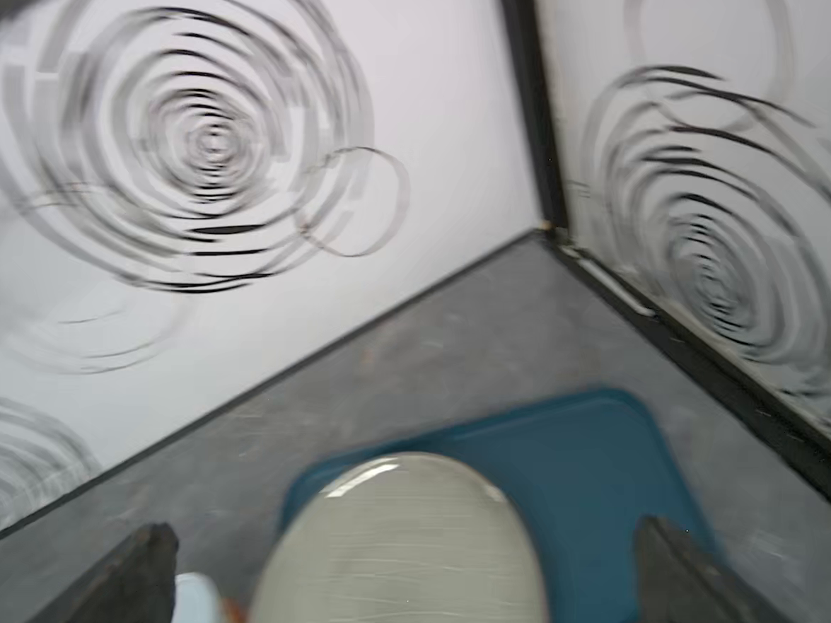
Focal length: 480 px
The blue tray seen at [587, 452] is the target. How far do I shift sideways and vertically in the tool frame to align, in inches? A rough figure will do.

Aligning the claw with the blue tray seen at [587, 452] in the end effector's frame takes 5 inches to the right and 7 inches down.

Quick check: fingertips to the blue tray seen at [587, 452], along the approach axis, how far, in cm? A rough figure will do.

The forward offset of the blue tray seen at [587, 452] from the gripper's fingertips along the gripper's pointing direction is 20 centimeters.

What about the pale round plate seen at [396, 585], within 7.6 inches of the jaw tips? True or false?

false

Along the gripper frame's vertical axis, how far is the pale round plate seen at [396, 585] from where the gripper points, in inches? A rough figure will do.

The up/down move of the end effector in its own frame that lines it up with the pale round plate seen at [396, 585] is 9 inches down.

